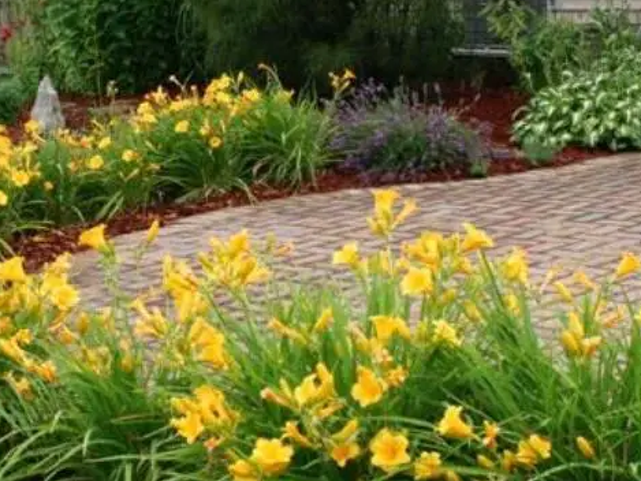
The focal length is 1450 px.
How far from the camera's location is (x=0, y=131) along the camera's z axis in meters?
8.53

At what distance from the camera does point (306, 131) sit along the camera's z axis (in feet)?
29.5

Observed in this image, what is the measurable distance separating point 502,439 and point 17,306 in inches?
63.9

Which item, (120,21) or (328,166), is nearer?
(328,166)

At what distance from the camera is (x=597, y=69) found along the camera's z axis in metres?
11.0

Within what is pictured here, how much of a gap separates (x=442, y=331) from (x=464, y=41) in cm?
949

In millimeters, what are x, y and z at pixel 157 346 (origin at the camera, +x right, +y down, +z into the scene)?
(-547, 356, 4860)

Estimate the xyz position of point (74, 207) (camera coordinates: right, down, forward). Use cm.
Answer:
(-135, -18, 793)

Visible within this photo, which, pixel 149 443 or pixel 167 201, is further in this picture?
pixel 167 201

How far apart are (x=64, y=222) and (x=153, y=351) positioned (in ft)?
10.3

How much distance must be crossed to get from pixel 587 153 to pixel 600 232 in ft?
9.61

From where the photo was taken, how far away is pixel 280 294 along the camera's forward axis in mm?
5760

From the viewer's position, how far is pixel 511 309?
3.66 meters

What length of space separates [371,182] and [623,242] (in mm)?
2232

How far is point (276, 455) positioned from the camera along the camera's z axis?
304 centimetres

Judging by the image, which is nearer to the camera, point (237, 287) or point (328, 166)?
point (237, 287)

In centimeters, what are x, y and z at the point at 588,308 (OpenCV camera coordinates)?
(67, 17, 361)

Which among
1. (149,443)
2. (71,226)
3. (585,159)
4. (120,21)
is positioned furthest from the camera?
(120,21)

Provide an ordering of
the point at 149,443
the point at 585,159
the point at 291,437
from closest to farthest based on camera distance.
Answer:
the point at 291,437 < the point at 149,443 < the point at 585,159

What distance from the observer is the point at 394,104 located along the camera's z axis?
926 cm

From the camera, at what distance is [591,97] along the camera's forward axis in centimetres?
1037

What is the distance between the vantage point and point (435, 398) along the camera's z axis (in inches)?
136

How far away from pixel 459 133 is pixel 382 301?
18.1 feet
